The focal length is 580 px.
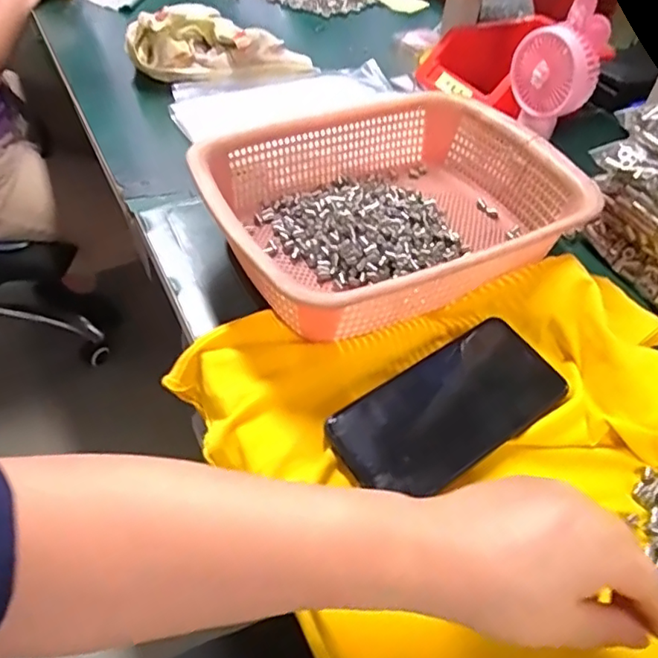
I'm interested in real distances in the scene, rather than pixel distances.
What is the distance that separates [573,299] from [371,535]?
0.855 ft

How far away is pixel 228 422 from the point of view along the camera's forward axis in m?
0.378

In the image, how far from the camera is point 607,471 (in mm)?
380

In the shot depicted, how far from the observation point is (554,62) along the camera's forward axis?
1.682 feet

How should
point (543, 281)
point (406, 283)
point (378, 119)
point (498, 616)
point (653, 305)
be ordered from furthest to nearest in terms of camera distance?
1. point (378, 119)
2. point (653, 305)
3. point (543, 281)
4. point (406, 283)
5. point (498, 616)

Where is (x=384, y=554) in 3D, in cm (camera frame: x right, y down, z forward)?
(2.3, 9.4, 24.1)

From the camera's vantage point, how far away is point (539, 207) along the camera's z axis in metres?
0.510

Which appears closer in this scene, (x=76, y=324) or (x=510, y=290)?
(x=510, y=290)

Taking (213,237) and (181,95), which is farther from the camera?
(181,95)

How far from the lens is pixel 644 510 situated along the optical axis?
0.362 metres

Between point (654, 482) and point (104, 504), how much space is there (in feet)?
1.088

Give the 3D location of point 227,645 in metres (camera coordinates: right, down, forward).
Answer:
(-0.078, 0.244, 0.447)

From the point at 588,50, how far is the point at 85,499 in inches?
20.06

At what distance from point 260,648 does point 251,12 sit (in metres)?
0.870

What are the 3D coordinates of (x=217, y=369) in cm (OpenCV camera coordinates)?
(-7.8, 2.8, 40.5)

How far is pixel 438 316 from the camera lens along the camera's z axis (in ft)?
1.481

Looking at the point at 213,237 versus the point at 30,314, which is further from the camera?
the point at 30,314

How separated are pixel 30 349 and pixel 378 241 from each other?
1106 millimetres

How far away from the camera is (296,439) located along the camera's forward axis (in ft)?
1.223

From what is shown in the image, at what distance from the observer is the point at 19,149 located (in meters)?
0.968

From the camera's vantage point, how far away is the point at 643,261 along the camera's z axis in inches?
19.47

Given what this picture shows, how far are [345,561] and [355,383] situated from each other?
6.89 inches

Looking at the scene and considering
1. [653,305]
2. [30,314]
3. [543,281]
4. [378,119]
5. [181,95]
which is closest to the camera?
[543,281]
